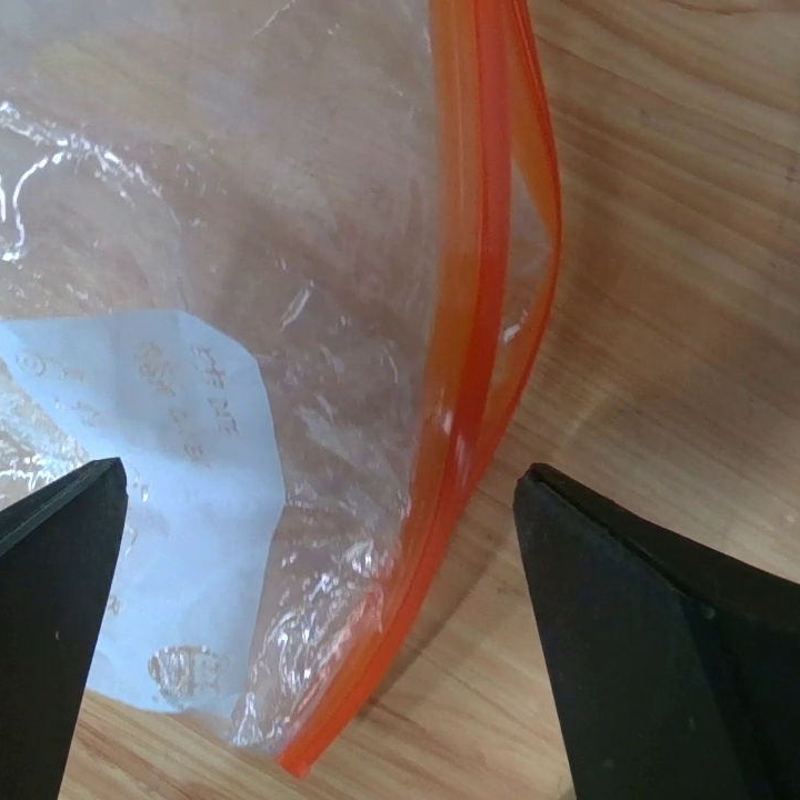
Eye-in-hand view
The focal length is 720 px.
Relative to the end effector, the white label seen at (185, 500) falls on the left.
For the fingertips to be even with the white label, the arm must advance 2.5 centimeters.
